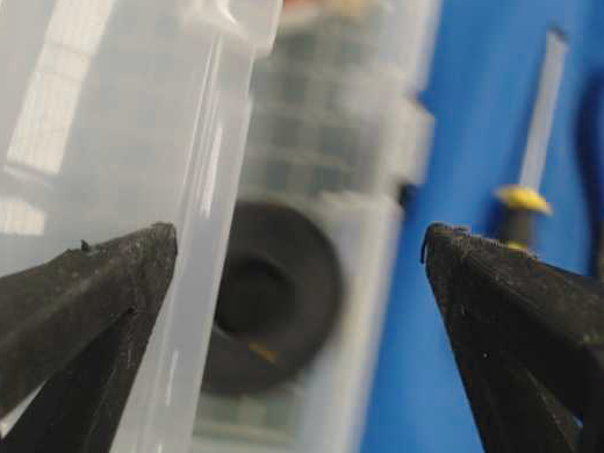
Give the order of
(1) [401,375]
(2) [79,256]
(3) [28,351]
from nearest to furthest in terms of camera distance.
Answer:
(3) [28,351] → (2) [79,256] → (1) [401,375]

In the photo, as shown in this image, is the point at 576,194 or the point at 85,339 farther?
the point at 576,194

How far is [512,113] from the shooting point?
1.276 feet

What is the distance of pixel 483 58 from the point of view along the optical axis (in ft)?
1.27

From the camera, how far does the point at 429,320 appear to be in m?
0.38

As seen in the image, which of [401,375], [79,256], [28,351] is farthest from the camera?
[401,375]

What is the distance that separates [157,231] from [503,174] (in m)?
0.27

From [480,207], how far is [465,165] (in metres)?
0.02

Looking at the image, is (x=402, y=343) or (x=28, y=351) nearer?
(x=28, y=351)

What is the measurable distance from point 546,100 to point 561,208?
5.8 cm

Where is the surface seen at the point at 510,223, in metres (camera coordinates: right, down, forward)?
(0.107, -0.002, 0.381)

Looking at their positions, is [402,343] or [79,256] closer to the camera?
[79,256]

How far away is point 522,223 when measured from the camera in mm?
378

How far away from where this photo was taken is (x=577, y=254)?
15.42 inches

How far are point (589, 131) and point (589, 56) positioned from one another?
1.60 inches

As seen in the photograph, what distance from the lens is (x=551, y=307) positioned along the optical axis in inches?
4.23

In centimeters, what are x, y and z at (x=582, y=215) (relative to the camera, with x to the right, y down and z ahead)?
(14.8, -0.6, 39.2)

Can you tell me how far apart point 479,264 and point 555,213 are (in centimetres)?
28.0

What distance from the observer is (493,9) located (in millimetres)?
389

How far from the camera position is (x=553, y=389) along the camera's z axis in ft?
0.33

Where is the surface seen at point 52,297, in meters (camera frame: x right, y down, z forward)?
(-0.037, 0.011, 0.111)

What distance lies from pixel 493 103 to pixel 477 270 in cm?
27.6

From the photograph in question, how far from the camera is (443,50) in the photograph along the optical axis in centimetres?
38.4
